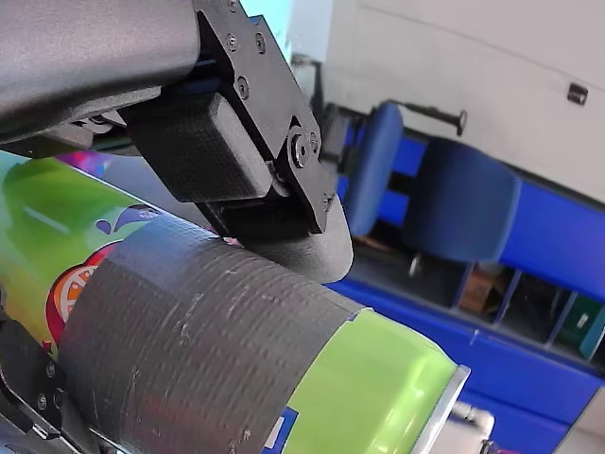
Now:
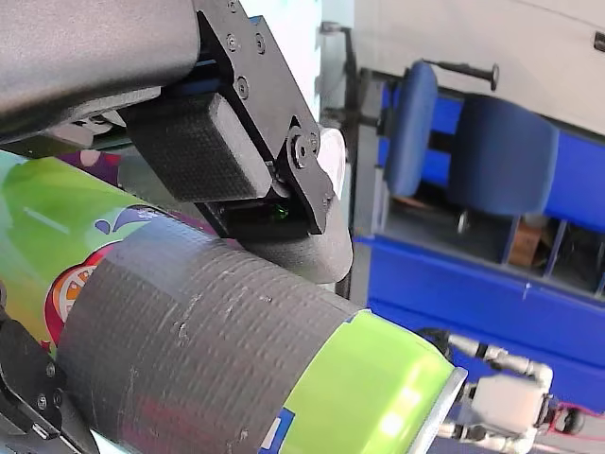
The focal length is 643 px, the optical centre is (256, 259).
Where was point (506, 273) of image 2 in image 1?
[455, 318]
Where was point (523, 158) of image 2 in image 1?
[482, 205]
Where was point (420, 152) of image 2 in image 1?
[379, 192]
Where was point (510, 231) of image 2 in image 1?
[463, 277]
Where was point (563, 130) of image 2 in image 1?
[526, 180]
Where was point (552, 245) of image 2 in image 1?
[505, 293]
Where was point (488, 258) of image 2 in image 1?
[438, 302]
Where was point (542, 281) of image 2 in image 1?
[491, 328]
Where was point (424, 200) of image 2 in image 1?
[380, 241]
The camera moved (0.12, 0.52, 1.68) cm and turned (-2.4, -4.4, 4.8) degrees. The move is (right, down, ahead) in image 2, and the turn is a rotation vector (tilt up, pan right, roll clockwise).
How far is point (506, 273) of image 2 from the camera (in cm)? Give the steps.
Same point in image 1: (455, 318)
Lens distortion: too large to triangulate
Depth by eye ≈ 291.5 cm
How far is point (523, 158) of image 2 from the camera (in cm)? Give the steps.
Same point in image 1: (482, 205)
Lens distortion: too large to triangulate
Depth by eye ≈ 223.1 cm
